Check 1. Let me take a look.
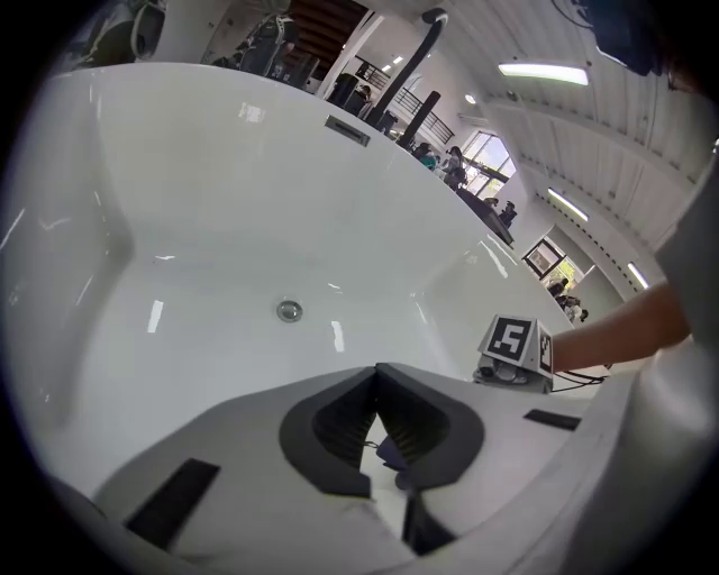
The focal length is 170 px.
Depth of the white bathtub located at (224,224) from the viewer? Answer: 0.33 m.
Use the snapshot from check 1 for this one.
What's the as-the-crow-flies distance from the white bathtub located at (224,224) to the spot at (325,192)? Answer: 0.26 m.
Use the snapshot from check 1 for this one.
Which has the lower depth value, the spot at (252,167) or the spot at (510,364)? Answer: The spot at (510,364).
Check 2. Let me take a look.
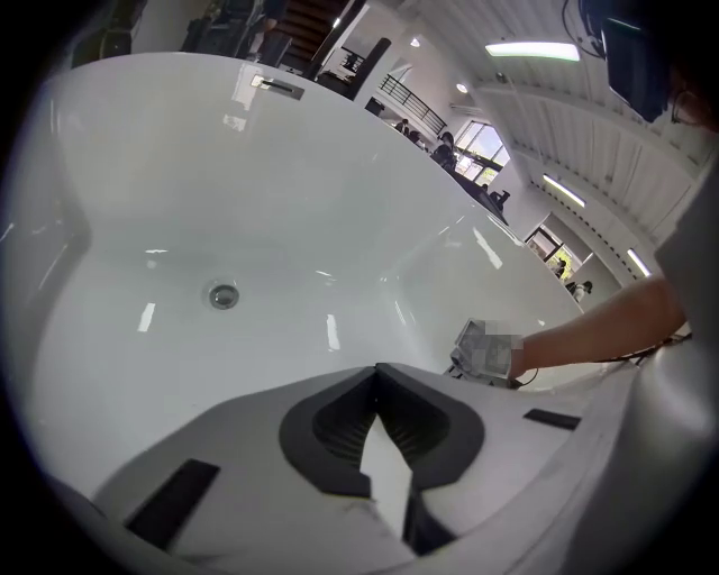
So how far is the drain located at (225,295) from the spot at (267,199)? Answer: 0.27 m.
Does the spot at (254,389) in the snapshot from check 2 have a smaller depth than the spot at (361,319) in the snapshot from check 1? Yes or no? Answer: Yes.
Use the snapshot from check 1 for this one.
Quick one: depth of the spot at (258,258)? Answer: 0.42 m.
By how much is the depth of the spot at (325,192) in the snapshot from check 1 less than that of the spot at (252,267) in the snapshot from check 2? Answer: 0.07 m.
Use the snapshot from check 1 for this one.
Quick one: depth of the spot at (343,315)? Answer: 0.53 m.
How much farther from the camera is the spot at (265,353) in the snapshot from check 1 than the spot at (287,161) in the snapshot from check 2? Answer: 0.05 m.
